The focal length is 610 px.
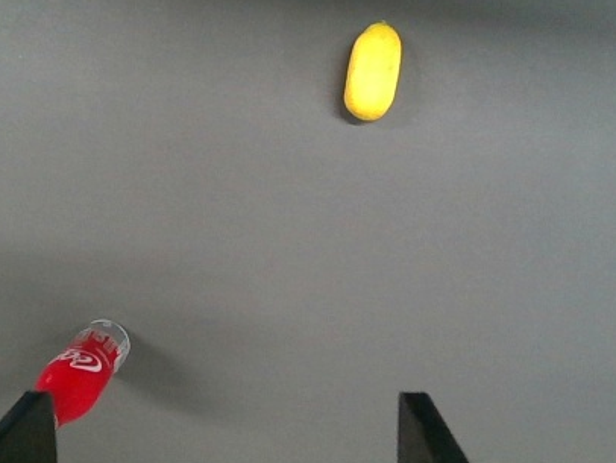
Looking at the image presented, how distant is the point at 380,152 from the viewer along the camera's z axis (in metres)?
0.58

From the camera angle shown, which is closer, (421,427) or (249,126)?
(421,427)

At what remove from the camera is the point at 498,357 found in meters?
0.64

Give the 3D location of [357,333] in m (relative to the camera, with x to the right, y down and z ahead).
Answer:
(0.049, 0.102, 0.616)

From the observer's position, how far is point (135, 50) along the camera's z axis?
0.54 meters

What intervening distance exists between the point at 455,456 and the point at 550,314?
1.817ft

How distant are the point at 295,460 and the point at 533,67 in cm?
45.5

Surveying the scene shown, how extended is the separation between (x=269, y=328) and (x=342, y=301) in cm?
7.7

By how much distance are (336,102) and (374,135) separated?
48 mm

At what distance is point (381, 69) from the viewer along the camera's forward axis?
51.1cm

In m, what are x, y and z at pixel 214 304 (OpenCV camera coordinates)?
(-0.092, 0.072, 0.595)

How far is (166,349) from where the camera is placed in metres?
0.60

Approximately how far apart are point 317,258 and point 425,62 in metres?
0.21

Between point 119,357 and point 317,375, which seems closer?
point 119,357

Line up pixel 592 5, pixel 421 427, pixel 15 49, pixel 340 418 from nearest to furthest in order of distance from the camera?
1. pixel 421 427
2. pixel 15 49
3. pixel 592 5
4. pixel 340 418

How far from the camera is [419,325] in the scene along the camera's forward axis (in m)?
0.62

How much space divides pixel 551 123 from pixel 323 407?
0.36 meters

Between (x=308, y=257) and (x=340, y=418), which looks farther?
(x=340, y=418)

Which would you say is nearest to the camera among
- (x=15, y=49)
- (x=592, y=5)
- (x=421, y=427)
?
(x=421, y=427)

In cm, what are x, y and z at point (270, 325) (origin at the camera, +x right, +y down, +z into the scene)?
(-3.7, 9.4, 60.5)

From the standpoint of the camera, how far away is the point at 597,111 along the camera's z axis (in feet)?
1.93

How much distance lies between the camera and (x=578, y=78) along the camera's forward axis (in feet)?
1.90

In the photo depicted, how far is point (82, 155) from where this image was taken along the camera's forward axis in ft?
1.81
